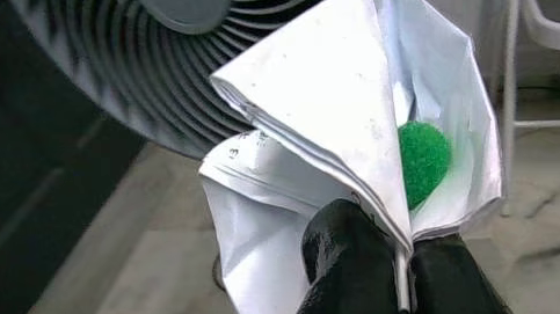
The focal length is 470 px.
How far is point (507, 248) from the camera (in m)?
0.888
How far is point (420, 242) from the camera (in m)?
0.082
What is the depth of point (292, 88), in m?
0.088
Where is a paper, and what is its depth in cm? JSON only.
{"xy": [326, 90], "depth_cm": 9.0}
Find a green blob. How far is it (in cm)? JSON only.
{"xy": [424, 146], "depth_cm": 10.1}
